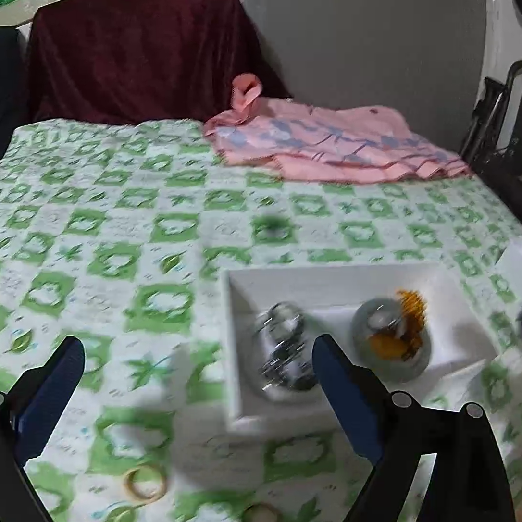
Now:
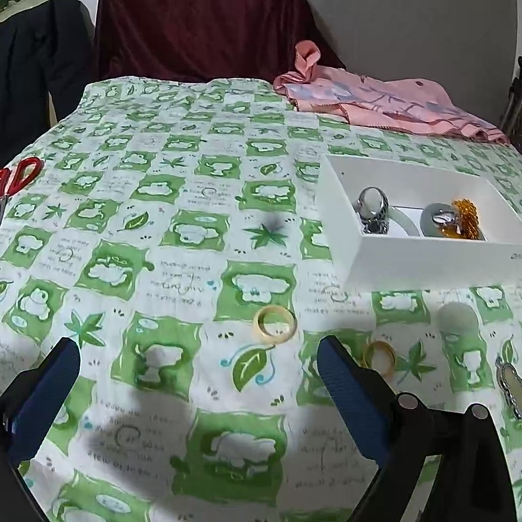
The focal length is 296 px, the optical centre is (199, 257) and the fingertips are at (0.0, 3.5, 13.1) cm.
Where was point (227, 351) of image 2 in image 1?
[98, 505]
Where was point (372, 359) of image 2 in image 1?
[252, 519]
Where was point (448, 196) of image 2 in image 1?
[391, 287]
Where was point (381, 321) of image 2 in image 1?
[270, 478]
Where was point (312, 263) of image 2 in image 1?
[197, 408]
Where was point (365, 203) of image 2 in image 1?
[275, 322]
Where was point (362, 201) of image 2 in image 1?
[273, 319]
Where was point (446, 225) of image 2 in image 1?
[384, 330]
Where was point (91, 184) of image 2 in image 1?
out of view
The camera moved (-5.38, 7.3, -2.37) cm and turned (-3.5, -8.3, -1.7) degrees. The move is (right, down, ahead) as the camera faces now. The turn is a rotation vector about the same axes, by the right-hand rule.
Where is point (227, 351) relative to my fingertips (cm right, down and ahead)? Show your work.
Match in image 1: (98, 505)
Lens distortion: too large to triangulate
Depth by eye: about 14.5 cm
Right of the camera: about 1.4 cm
Down from the camera: about 4.8 cm
From the fingertips = (right, down, depth) - fingertips = (1.4, 4.8, 14.5) - (0.0, 3.5, 13.1) = (1.4, 1.3, 1.4) cm
Between the fingers? maybe
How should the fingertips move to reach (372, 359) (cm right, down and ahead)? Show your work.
Match in image 1: (252, 519)
Lens distortion: too large to triangulate
Depth by eye: about 13.1 cm
Right of the camera: about 9.2 cm
Down from the camera: about 5.4 cm
From the fingertips = (right, down, depth) - fingertips = (9.2, 5.4, 13.1) - (0.0, 3.5, 13.1) = (9.2, 1.9, 0.0) cm
Between the fingers? no
